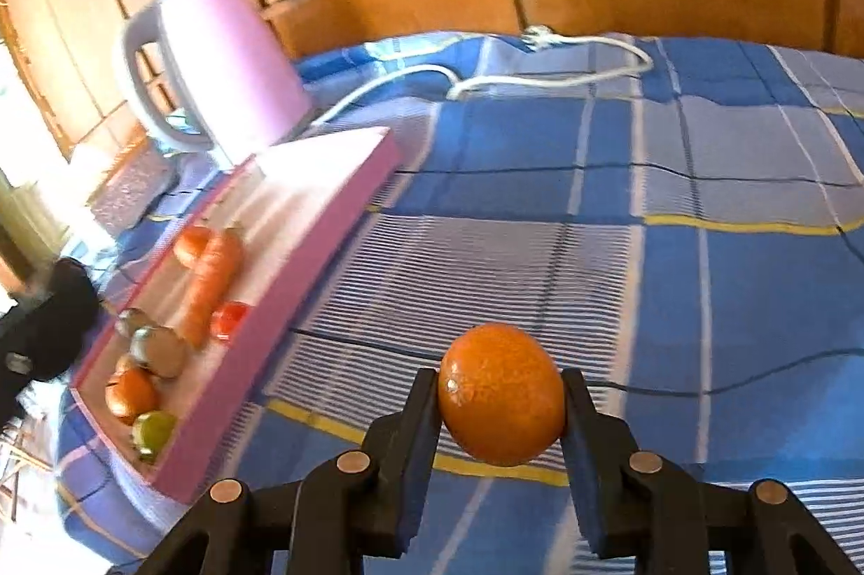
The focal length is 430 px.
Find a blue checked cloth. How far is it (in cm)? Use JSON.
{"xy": [804, 264], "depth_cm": 18.6}
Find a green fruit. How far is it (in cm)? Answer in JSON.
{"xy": [155, 425], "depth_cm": 16.5}
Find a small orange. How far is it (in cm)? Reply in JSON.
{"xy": [500, 396], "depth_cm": 9.8}
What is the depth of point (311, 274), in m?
0.248
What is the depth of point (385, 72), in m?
0.508
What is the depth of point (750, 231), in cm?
21.2
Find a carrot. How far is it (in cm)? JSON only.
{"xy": [217, 267], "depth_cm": 26.1}
